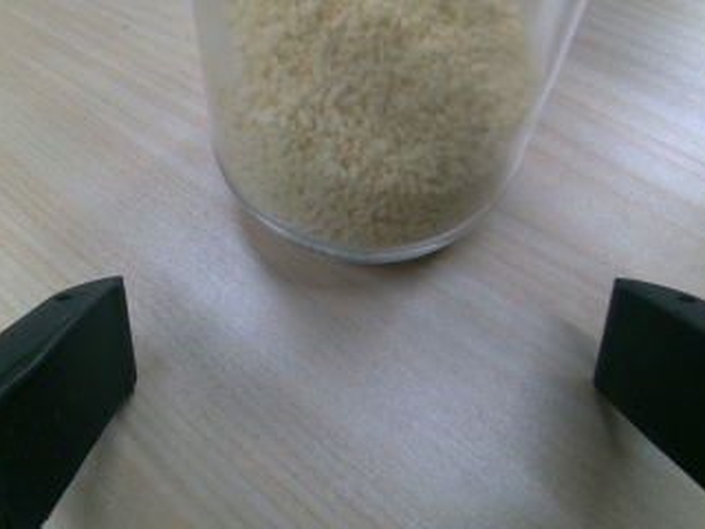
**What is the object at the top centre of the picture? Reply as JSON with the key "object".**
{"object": "clear container of pale yellow grains"}

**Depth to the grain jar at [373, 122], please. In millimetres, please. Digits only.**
69

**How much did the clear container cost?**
Can't tell from the photo.

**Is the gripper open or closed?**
It's open.

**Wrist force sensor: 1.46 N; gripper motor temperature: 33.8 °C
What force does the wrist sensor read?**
1.46 N

